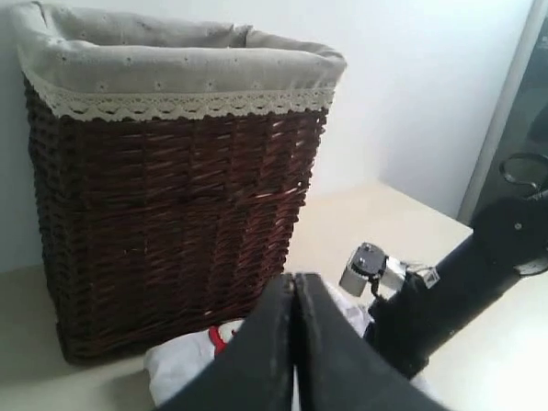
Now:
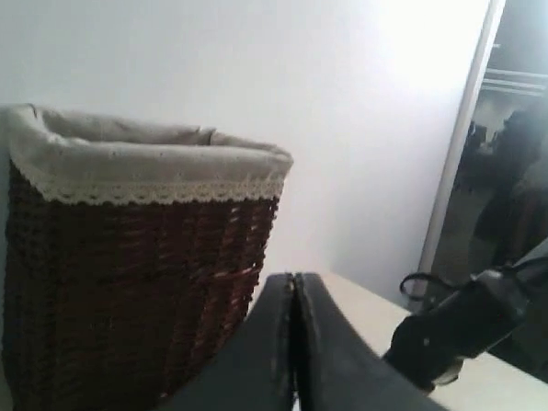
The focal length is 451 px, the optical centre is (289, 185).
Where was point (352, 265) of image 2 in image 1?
[402, 174]
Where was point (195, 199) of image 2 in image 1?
[230, 113]
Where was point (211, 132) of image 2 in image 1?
[247, 31]
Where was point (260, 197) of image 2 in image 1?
[306, 108]
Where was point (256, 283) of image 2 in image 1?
[303, 203]
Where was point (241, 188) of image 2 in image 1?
[284, 99]
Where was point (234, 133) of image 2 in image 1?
[273, 32]
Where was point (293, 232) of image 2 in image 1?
[340, 141]
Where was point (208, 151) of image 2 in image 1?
[243, 54]
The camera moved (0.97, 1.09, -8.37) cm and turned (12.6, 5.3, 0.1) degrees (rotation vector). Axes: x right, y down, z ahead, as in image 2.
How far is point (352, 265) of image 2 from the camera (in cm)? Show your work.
Match in image 1: (402, 174)
Lens distortion: small
With the camera's turn undone = (402, 174) rotated by (-12.6, -5.3, -0.1) degrees = (360, 273)
Disparity in x = 360 - 352 = 8 px, too small to triangulate
Depth by eye: about 131.9 cm
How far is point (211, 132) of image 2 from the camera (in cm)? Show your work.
Match in image 1: (247, 31)
Lens distortion: small
With the camera's turn undone = (247, 31) rotated by (-12.6, -5.3, -0.1) degrees = (207, 135)
Disparity in x = 207 - 211 = -4 px, too small to triangulate
Depth by eye: about 77.7 cm
